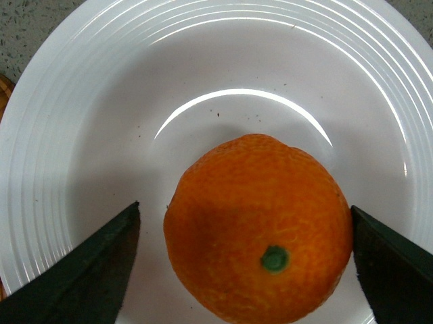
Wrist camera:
Give me the in-plane correction for aiming the gripper at the large white deep plate at (62, 149). In m, please. -> left 0.076 meters, up 0.016 meters
How much approach distance remains between the fingertips and the large white deep plate at (62, 149) in m? -> 0.024 meters
